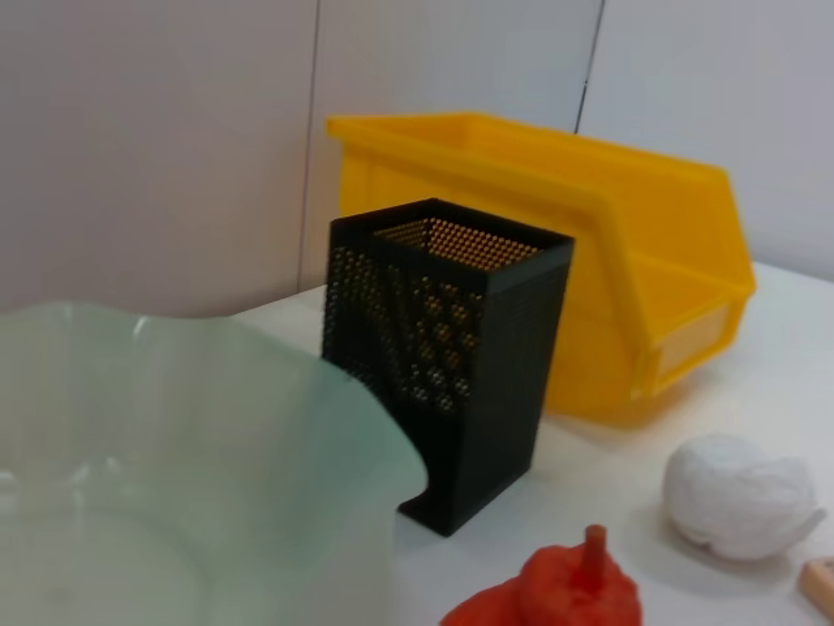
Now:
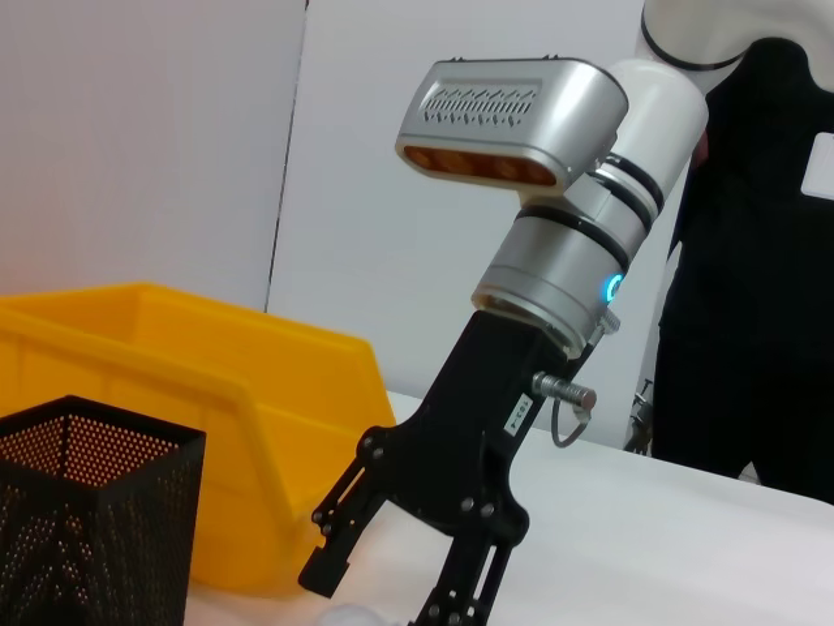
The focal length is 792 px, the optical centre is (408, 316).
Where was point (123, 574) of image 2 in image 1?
[495, 367]
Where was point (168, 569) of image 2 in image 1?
[530, 373]
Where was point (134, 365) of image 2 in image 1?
[484, 177]
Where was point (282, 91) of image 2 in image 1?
out of view
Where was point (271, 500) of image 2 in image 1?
[626, 322]
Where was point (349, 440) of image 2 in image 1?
[692, 280]
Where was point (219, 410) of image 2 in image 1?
[573, 225]
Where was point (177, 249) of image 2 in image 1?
[497, 83]
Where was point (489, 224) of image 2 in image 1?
out of view
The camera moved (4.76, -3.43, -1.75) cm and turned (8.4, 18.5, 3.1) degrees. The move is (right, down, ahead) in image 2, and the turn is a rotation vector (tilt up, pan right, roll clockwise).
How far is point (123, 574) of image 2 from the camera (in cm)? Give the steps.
Match in image 1: (495, 367)
Lens distortion: small
With the camera's turn undone = (495, 367) rotated by (-8.4, -18.5, -3.1) degrees = (241, 491)
Shift in x = 241 - 123 = 118 px
Pixels from centre = 241 - 408 = -167 px
Depth = (focal length * move right - pixels from centre * move ahead) / shift = (792 * 4.76 - (-167) * (-1.75)) / 118 = (3769.92 - 292.25) / 118 = 3477.67 / 118 = 29.5 cm
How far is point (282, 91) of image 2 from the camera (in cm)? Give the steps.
Match in image 1: out of view, so can't triangulate
Estimated depth ~ 79.8 cm
